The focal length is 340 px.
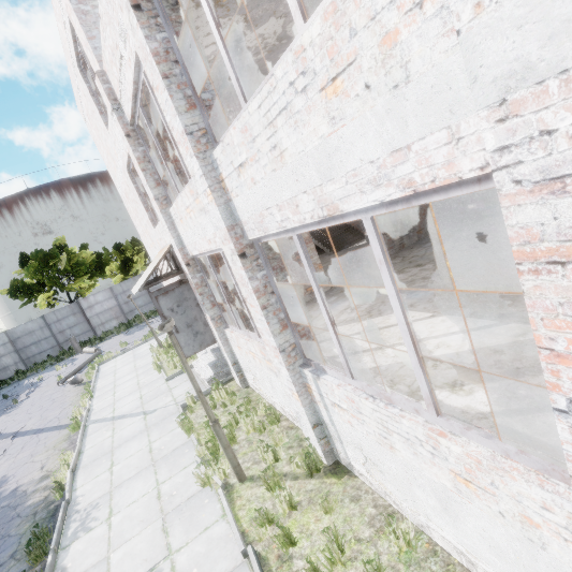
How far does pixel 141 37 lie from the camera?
180 inches

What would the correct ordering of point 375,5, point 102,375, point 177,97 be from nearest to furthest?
point 375,5 → point 177,97 → point 102,375

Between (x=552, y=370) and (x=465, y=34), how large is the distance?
162cm

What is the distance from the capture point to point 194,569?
501 cm

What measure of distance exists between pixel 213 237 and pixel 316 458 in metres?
4.37

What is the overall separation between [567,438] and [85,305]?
34.7 meters

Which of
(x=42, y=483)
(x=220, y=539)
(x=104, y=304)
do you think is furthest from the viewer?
(x=104, y=304)

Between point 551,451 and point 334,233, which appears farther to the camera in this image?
point 334,233

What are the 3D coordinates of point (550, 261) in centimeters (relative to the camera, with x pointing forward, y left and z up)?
(156, -117, 11)

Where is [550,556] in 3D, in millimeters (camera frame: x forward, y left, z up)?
(2667, -2002, -2056)

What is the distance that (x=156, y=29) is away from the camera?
14.9 ft

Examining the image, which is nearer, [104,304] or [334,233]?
[334,233]

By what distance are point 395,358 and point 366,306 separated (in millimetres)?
3047

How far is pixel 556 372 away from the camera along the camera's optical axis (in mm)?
1766

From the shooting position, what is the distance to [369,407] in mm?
4109

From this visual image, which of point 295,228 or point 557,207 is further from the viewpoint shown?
point 295,228

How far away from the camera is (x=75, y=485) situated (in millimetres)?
8403

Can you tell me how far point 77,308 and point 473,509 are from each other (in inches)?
1326

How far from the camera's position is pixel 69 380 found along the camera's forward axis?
17.3m

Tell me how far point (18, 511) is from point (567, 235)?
466 inches

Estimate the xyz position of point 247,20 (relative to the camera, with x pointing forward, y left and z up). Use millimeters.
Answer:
(6709, 766, 5179)

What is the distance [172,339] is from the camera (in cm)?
575

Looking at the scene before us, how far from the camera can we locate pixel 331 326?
4.31 meters
